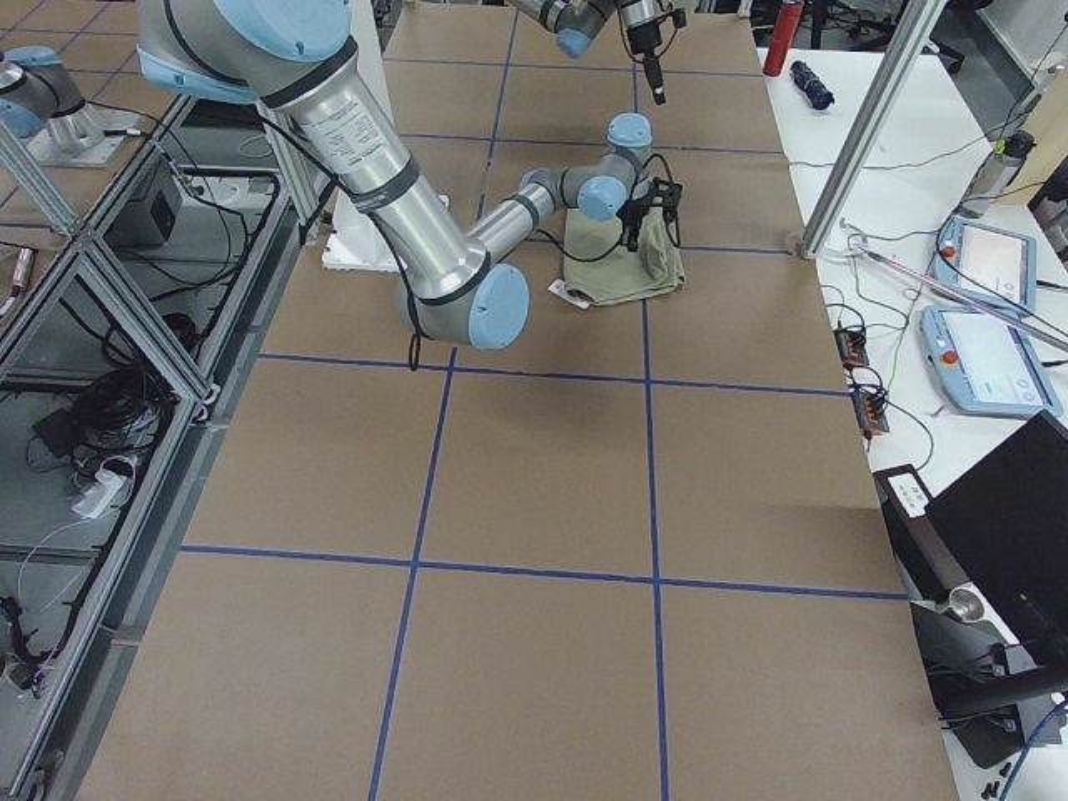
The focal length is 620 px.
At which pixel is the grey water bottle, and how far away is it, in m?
(993, 176), 1.572 m
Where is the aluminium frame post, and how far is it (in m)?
(911, 29), 1.021 m
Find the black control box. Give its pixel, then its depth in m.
(147, 221), 2.402 m
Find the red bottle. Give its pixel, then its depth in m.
(783, 35), 1.995 m
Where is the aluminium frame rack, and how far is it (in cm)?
(130, 329), 175.7 cm
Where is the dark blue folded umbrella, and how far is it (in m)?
(818, 94), 1.967 m
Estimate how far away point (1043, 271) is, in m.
1.559
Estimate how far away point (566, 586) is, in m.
1.001
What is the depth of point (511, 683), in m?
0.917
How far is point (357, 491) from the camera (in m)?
1.096
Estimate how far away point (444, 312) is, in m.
0.821
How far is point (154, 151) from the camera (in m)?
1.770
